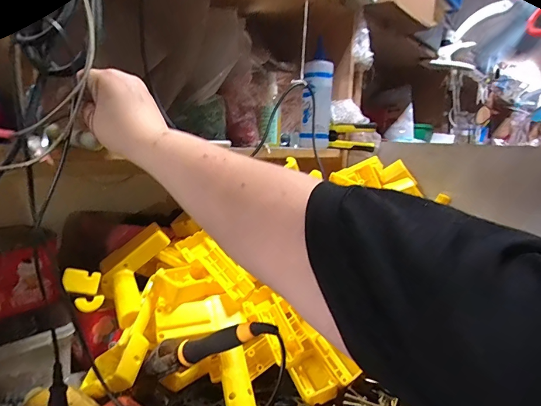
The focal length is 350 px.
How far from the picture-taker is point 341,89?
2.508 feet

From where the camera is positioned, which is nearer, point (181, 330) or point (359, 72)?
point (181, 330)

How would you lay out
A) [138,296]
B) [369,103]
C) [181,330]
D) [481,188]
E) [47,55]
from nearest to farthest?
[47,55] < [181,330] < [138,296] < [481,188] < [369,103]

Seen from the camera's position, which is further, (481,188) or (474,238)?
(481,188)

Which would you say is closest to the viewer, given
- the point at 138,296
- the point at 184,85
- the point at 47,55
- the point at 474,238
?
the point at 474,238

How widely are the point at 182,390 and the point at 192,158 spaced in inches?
11.76

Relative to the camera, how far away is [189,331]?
41.8cm

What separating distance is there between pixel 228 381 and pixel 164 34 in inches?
19.12

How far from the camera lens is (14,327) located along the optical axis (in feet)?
1.701

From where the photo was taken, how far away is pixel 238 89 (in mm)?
627

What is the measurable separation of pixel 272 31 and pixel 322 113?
0.204m

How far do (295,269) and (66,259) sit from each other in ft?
1.615

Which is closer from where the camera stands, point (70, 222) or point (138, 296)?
point (138, 296)

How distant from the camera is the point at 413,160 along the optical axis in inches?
30.47

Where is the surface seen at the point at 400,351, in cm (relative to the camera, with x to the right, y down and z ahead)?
(7.0, 8.0, 19.1)

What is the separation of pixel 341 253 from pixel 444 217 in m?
0.068

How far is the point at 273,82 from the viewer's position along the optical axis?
0.676 meters

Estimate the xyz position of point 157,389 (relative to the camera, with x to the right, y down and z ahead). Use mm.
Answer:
(-139, 229, 435)

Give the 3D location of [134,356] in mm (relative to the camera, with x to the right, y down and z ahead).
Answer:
(-146, 165, 381)

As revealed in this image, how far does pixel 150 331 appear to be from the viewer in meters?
0.430

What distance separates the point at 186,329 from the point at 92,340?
15.0cm

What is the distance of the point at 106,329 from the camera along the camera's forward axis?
0.480m

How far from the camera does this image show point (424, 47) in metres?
1.085
